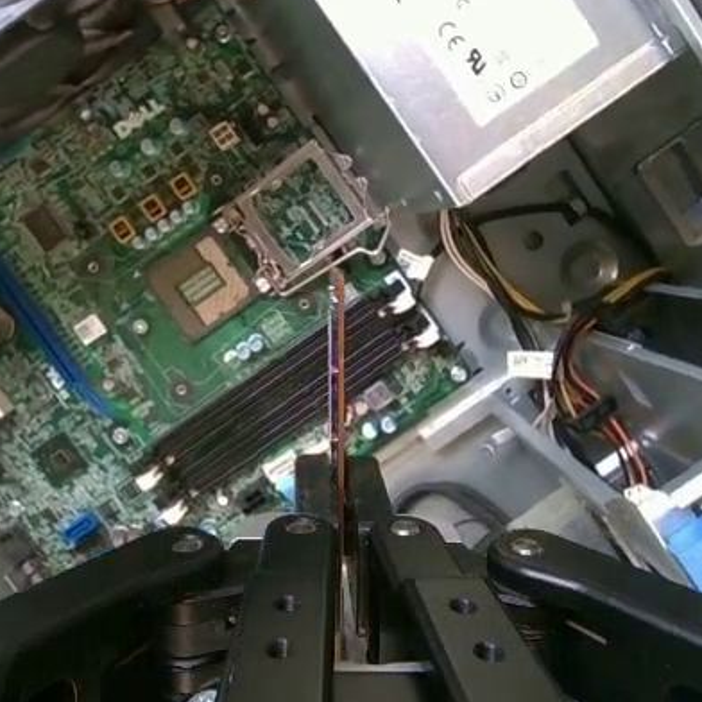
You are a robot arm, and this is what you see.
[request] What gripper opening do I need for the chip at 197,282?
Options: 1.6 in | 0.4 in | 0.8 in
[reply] 1.6 in
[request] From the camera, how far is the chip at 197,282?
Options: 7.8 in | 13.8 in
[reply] 13.8 in
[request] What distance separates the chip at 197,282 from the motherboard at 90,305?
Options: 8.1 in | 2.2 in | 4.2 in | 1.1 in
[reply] 2.2 in
